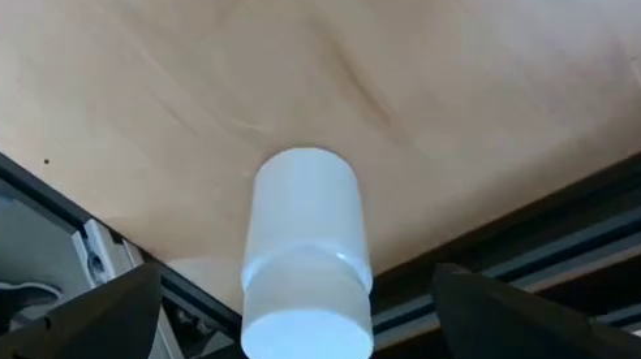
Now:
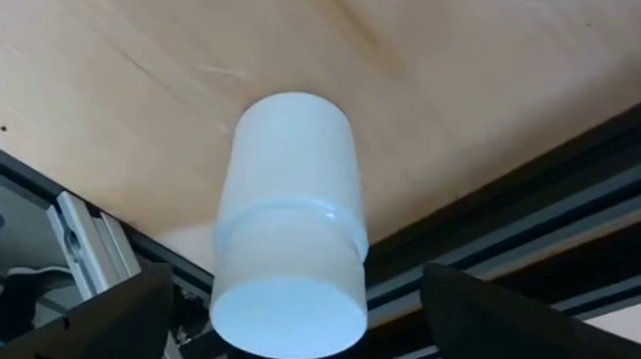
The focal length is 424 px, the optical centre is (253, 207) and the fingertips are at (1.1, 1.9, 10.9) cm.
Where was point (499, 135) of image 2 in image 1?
[482, 190]
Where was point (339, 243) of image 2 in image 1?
[348, 281]
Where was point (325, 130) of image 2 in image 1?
[335, 183]
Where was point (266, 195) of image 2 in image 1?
[287, 239]
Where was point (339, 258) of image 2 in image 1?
[348, 293]
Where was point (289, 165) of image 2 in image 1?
[307, 212]
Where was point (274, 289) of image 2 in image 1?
[295, 318]
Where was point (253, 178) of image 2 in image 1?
[276, 222]
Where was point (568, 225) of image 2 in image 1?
[553, 265]
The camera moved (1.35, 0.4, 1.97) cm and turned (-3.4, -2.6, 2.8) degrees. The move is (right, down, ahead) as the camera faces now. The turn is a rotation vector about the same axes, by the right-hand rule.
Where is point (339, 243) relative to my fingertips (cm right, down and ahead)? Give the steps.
Match in image 1: (348, 281)
Lens distortion: small
With the camera's turn undone = (348, 281) rotated by (3.4, 2.6, -2.8) degrees = (370, 251)
Parallax in x = 370 - 339 = 31 px
Pixels from centre = 370 - 253 = 117 px
Depth = (focal length · move right - pixels from centre · move ahead) / parallax = (424 · 1.35 - 117 · 1.97) / 31 = (572.4 - 230.49) / 31 = 341.91 / 31 = 11.0 cm
Right of the camera = (x - centre x) · depth / focal length = (339 - 253) · 11.0 / 424 = 2.2 cm
Down from the camera = (y - centre y) · depth / focal length = (243 - 207) · 11.0 / 424 = 0.9 cm
Offset = (right, down, depth) - fingertips = (2.2, 0.9, 11.0) - (1.1, 1.9, 10.9) = (1.1, -1.0, 0.1) cm
Between the fingers? yes
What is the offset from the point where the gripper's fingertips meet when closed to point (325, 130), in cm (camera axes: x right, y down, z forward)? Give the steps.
Match in image 1: (335, 183)
Lens distortion: small
With the camera's turn undone = (335, 183) rotated by (3.4, 2.6, -2.8) degrees = (354, 153)
Parallax in x = 354 - 325 = 29 px
Pixels from centre = 354 - 253 = 101 px
Depth = (focal length · move right - pixels from centre · move ahead) / parallax = (424 · 1.35 - 101 · 1.97) / 29 = (572.4 - 198.97) / 29 = 373.43 / 29 = 12.9 cm
Right of the camera = (x - centre x) · depth / focal length = (325 - 253) · 12.9 / 424 = 2.2 cm
Down from the camera = (y - centre y) · depth / focal length = (130 - 207) · 12.9 / 424 = -2.3 cm
Offset = (right, down, depth) - fingertips = (2.2, -2.3, 12.9) - (1.1, 1.9, 10.9) = (1.1, -4.2, 2.0) cm
Between the fingers? no
